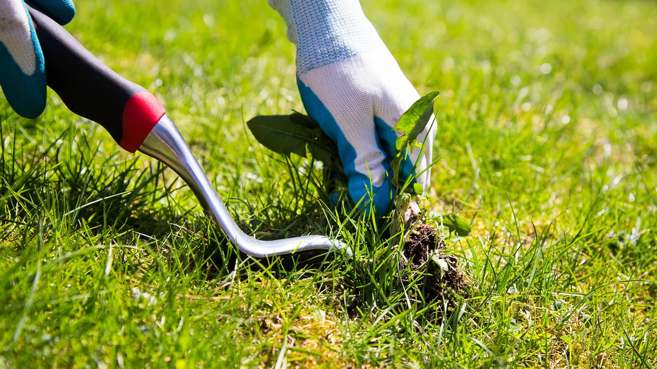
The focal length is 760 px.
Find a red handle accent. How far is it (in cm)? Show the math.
Position in the image: (140, 119)
Opposite edges: (127, 150), (151, 93)
Span in the image = √((151 - 127)² + (150 - 93)²) = 62 px
Real span ≈ 3.8 cm
Depth = focal length × real span / span in the image = 760 × 3.8 / 62 = 46.6 cm
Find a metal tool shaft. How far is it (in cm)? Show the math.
Position in the image: (210, 201)
Opposite edges: (147, 136), (342, 248)
Span in the image = √((342 - 147)² + (248 - 136)²) = 225 px
Real span ≈ 14.2 cm
Depth = focal length × real span / span in the image = 760 × 14.2 / 225 = 48.0 cm
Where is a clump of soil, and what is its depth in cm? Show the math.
Position in the image: (427, 251)
Opposite edges: (411, 231), (457, 293)
Span in the image = √((457 - 411)² + (293 - 231)²) = 77 px
Real span ≈ 5.1 cm
Depth = focal length × real span / span in the image = 760 × 5.1 / 77 = 50.3 cm
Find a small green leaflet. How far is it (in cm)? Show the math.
Position in the image: (293, 136)
Opposite edges: (247, 121), (337, 150)
Span in the image = √((337 - 247)² + (150 - 121)²) = 95 px
Real span ≈ 7.0 cm
Depth = focal length × real span / span in the image = 760 × 7.0 / 95 = 56.0 cm
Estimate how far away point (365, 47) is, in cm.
53.2
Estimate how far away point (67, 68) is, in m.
0.478
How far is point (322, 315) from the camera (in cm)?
47.4
